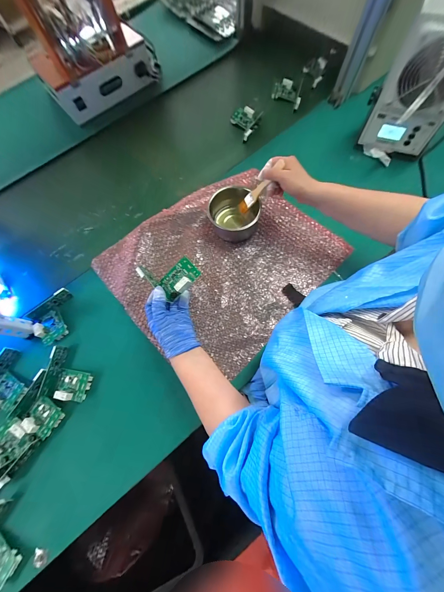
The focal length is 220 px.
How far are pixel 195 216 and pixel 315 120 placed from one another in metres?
0.45

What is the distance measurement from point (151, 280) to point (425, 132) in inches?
27.46

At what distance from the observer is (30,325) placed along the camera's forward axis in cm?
49.3

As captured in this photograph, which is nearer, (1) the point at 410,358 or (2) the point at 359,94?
(1) the point at 410,358

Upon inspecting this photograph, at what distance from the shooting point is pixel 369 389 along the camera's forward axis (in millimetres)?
172

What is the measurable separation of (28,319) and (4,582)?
450 millimetres

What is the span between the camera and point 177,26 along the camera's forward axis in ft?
2.71

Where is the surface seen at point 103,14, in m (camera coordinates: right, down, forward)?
(-0.328, -0.777, 0.615)

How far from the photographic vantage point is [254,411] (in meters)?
0.32

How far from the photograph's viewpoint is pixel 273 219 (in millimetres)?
561

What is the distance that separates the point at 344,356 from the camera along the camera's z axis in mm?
207

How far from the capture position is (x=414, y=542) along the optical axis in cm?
11.2

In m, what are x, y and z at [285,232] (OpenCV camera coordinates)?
(0.158, -0.158, 0.549)

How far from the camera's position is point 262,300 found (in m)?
0.50

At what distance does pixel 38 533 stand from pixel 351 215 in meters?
0.79

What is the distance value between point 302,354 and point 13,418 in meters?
0.57

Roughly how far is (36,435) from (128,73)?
98.9cm

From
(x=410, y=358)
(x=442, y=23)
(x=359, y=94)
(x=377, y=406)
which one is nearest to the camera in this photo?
(x=377, y=406)

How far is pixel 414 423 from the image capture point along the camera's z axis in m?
0.14

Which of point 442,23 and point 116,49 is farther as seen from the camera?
point 116,49

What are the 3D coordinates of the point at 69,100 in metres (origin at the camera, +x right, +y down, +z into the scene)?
(-0.450, -0.577, 0.657)

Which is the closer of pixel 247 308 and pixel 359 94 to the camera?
pixel 247 308

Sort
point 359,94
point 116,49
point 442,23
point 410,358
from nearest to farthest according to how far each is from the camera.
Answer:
point 410,358 < point 442,23 < point 359,94 < point 116,49
